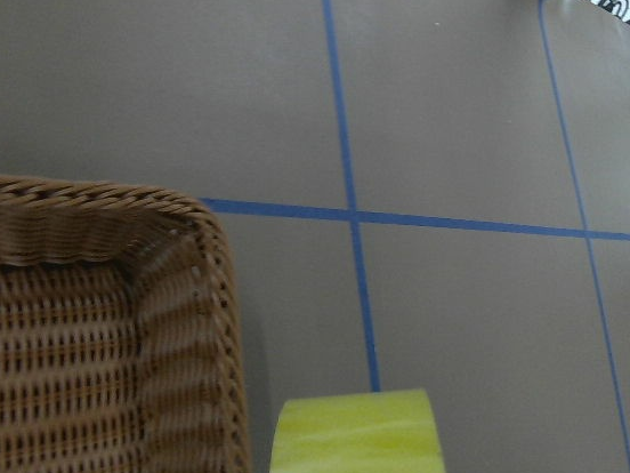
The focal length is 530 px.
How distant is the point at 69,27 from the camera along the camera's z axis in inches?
13.23

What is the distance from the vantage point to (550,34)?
71.1 centimetres

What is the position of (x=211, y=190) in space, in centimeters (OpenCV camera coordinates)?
(-7.2, -3.2, 37.2)

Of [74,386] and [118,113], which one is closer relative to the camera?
[74,386]

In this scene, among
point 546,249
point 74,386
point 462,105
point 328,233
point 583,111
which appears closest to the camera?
point 74,386

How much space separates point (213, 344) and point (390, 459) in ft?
0.486

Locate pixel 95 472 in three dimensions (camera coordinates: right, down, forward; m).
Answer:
(-0.114, 0.122, 0.275)

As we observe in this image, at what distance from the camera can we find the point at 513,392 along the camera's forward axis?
0.519 metres

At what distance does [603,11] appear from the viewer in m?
0.832

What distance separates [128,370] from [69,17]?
224 millimetres

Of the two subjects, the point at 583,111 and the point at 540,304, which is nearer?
the point at 540,304

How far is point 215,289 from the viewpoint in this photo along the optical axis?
286 millimetres

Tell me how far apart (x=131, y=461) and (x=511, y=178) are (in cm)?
47.7

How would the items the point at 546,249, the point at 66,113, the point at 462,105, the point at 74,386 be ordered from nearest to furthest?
the point at 74,386 → the point at 66,113 → the point at 462,105 → the point at 546,249

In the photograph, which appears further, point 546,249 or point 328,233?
point 546,249

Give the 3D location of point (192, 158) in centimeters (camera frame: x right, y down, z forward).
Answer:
(-8.5, -5.4, 36.8)

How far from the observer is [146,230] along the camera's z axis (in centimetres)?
30.2

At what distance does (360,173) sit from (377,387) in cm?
17.9

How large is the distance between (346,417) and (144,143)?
9.85 inches

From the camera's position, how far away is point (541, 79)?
673 millimetres

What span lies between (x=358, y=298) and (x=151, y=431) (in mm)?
194

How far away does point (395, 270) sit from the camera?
0.460 metres

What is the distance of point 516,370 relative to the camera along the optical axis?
53.0 centimetres
